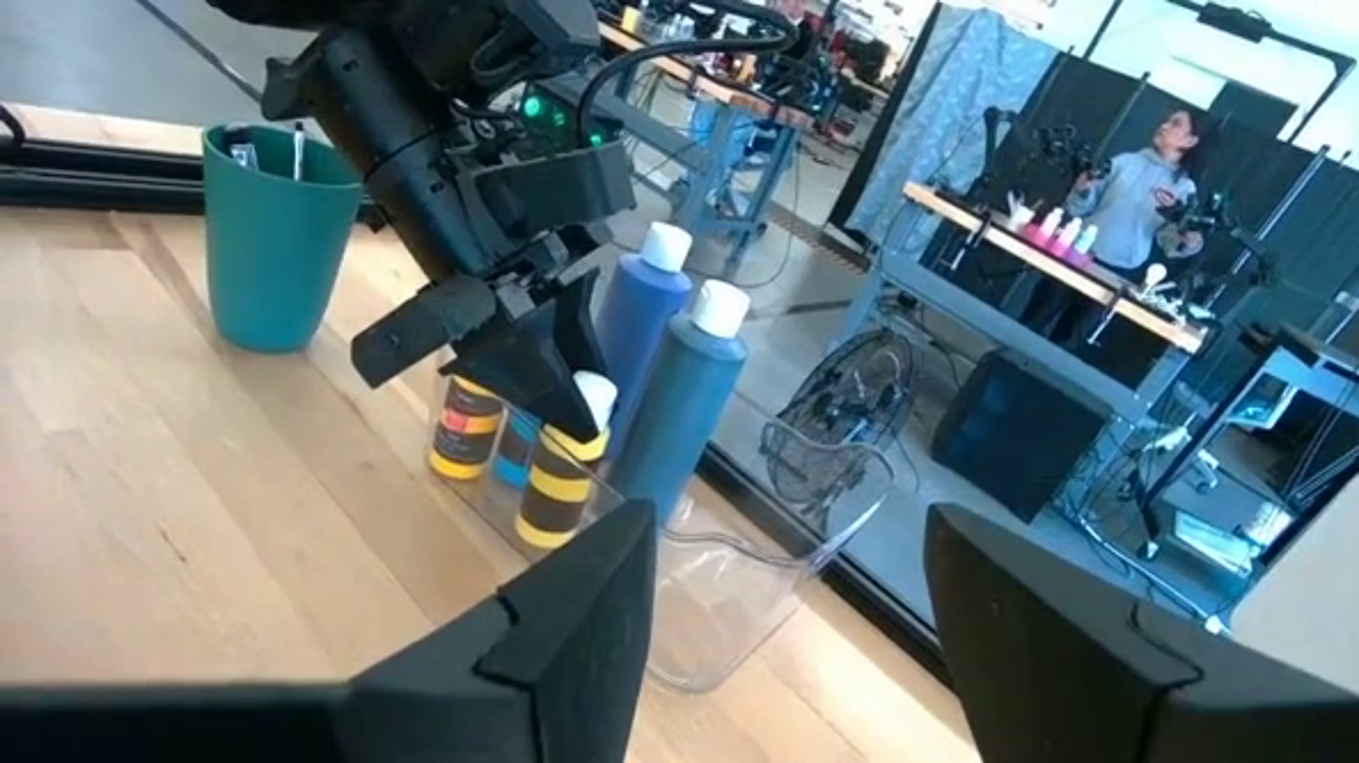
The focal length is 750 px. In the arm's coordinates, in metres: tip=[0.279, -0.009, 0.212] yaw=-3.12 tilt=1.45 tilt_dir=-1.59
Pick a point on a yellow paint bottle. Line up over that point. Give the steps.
Yellow paint bottle: pixel (558, 477)
Going straight down, the gripper lands: below the picture
Offset right in the picture ≈ -0.042 m
Offset up in the picture ≈ 0.234 m
Picture right, in the arm's axes = (cos(yaw), sin(yaw)) = (cos(-3.12), sin(-3.12)) = (-1.000, -0.022)
Picture up, in the arm's axes = (-sin(yaw), cos(yaw)) = (0.022, -1.000)
Move = offset right × picture right + offset up × picture up = -0.042 × (-1.000, -0.022) + 0.234 × (0.022, -1.000) = (0.047, -0.233) m
Target = tip + move = (0.279, -0.009) + (0.047, -0.233) = (0.326, -0.242) m
Length of the move = √(0.047² + (-0.233)²) = 0.238 m
Lined up before moving (within 0.02 m)? 0.238 ≥ 0.02, so no
